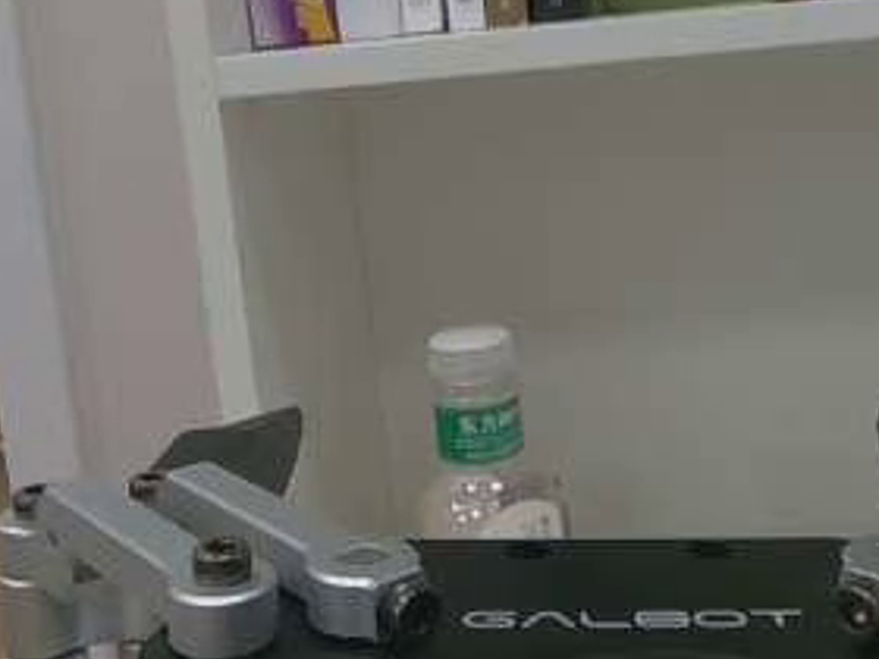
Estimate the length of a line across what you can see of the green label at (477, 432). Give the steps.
Actual size: about 3.8 cm
Opposite edges: (436, 437), (518, 429)
Size in the image = sqrt((518 - 436)^2 + (437 - 429)^2) = 82 px
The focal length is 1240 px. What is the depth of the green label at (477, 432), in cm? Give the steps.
Depth = focal length * actual size / size in the image = 1240 * 3.8 / 82 = 57.5 cm
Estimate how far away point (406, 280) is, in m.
0.797
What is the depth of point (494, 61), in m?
0.532
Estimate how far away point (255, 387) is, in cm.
56.0
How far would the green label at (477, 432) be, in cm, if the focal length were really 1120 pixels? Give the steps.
Depth = focal length * actual size / size in the image = 1120 * 3.8 / 82 = 51.9 cm
